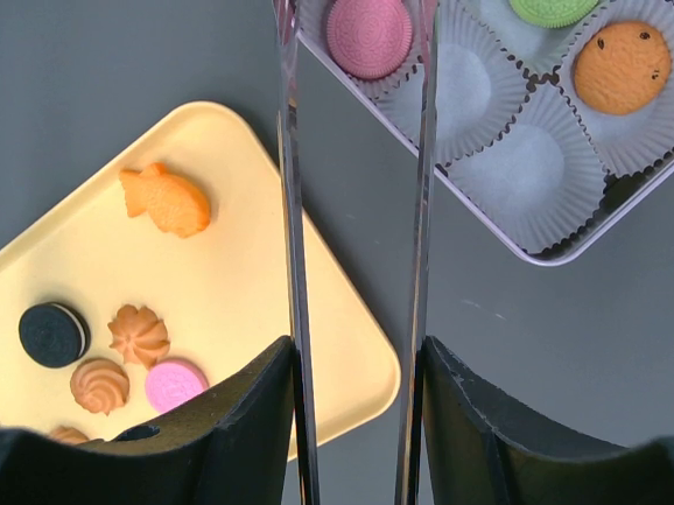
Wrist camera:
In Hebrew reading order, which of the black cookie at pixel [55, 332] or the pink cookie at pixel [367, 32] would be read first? the pink cookie
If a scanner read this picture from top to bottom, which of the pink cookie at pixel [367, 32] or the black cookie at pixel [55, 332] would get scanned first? the pink cookie
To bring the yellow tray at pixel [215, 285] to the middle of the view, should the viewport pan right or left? left
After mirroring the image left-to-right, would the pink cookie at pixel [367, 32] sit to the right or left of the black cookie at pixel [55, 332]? left
